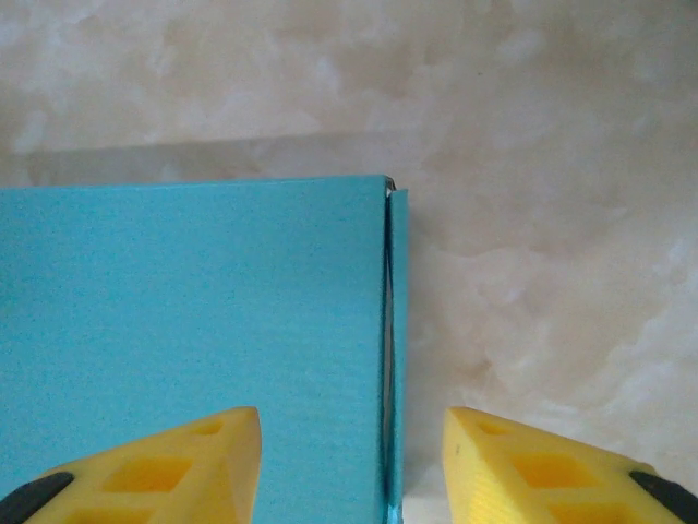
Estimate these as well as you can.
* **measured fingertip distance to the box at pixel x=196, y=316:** 8.9 cm
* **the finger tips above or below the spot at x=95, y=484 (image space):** above
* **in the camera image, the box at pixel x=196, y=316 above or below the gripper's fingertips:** above
